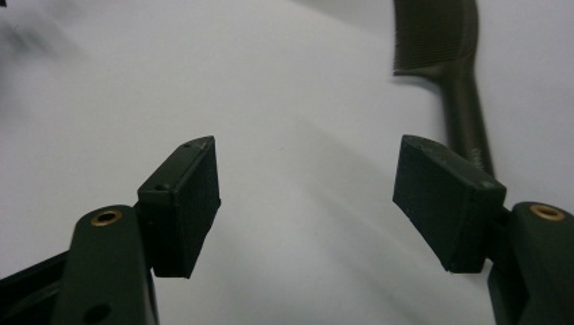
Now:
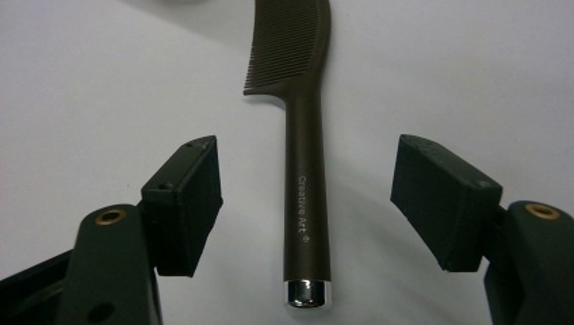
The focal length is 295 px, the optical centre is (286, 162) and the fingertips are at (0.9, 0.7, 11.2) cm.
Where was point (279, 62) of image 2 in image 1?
[429, 47]
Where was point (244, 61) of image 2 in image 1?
[387, 46]
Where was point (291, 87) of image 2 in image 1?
[445, 71]
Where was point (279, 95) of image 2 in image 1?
[431, 78]
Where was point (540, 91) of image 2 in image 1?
out of view
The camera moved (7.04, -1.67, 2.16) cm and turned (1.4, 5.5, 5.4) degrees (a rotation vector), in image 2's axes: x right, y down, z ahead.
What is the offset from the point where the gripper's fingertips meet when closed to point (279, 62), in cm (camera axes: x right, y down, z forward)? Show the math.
Match in image 1: (429, 47)
Lens distortion: small
Without the rotation = (429, 47) rotated by (-1.4, -5.5, -5.4) degrees = (384, 48)
Disparity in x = 384 - 279 = 105 px
Pixels from centre = 384 - 286 = 98 px
Depth = (focal length * move right - pixels from centre * move ahead) / disparity = (295 * 7.04 - 98 * 2.16) / 105 = (2076.8 - 211.68) / 105 = 1865.12 / 105 = 17.8 cm
Right of the camera = (x - centre x) * depth / focal length = (279 - 286) * 17.8 / 295 = -0.4 cm
Down from the camera = (y - centre y) * depth / focal length = (62 - 162) * 17.8 / 295 = -6.0 cm
From the fingertips = (right, down, depth) - fingertips = (-0.4, -6.0, 17.8) - (0.9, 0.7, 11.2) = (-1.3, -6.7, 6.6) cm
Between the fingers? no
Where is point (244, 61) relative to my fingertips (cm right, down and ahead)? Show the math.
Match in image 1: (387, 46)
Lens distortion: small
Without the rotation = (387, 46) rotated by (-1.4, -5.5, -5.4) degrees = (345, 50)
Disparity in x = 345 - 244 = 101 px
Pixels from centre = 345 - 286 = 59 px
Depth = (focal length * move right - pixels from centre * move ahead) / disparity = (295 * 7.04 - 59 * 2.16) / 101 = (2076.8 - 127.44) / 101 = 1949.36 / 101 = 19.3 cm
Right of the camera = (x - centre x) * depth / focal length = (244 - 286) * 19.3 / 295 = -2.7 cm
Down from the camera = (y - centre y) * depth / focal length = (61 - 162) * 19.3 / 295 = -6.6 cm
From the fingertips = (right, down, depth) - fingertips = (-2.7, -6.6, 19.3) - (0.9, 0.7, 11.2) = (-3.6, -7.3, 8.1) cm
Between the fingers? no
